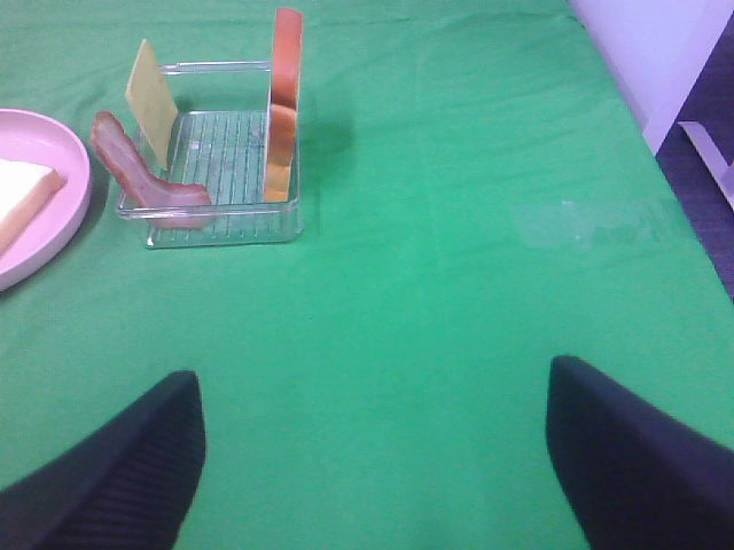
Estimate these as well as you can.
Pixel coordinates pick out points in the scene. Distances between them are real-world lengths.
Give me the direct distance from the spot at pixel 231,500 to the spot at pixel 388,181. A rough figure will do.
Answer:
Around 29 cm.
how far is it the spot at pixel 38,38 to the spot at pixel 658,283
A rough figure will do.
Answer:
Around 67 cm.
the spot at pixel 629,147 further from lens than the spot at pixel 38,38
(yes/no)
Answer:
No.
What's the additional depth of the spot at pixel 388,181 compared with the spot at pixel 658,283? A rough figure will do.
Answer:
Around 7 cm.
